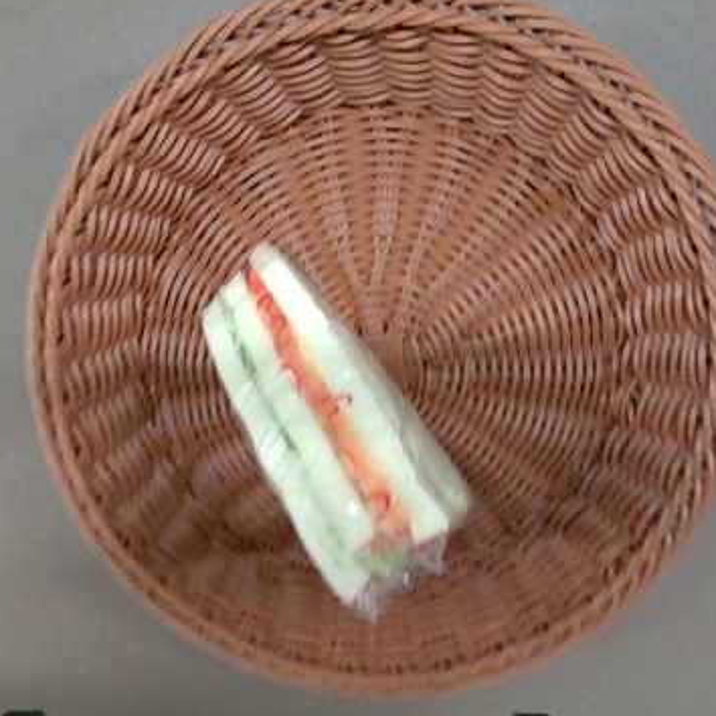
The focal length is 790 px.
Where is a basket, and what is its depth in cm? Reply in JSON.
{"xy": [581, 282], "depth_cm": 34.2}
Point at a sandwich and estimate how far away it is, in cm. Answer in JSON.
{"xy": [328, 454], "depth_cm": 27.9}
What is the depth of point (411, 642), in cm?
37.3
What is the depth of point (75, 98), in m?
0.339
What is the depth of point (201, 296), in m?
0.351
